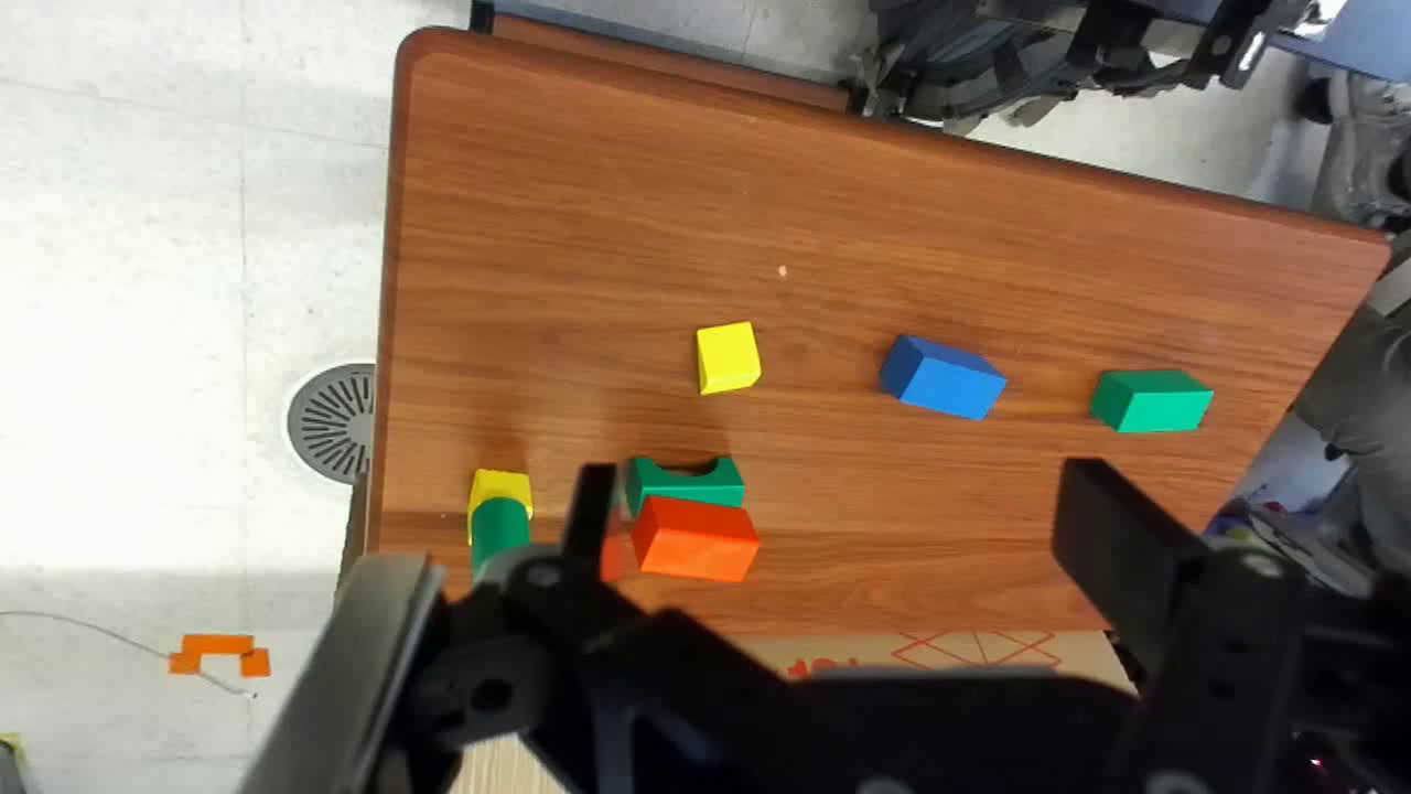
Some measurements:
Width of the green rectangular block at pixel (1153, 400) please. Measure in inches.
About 1.5 in.

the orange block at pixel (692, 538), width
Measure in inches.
About 1.6 in.

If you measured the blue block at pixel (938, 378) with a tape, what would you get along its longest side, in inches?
About 2.7 in.

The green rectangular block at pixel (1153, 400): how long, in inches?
About 3.2 in.

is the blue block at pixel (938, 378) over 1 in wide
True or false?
True.

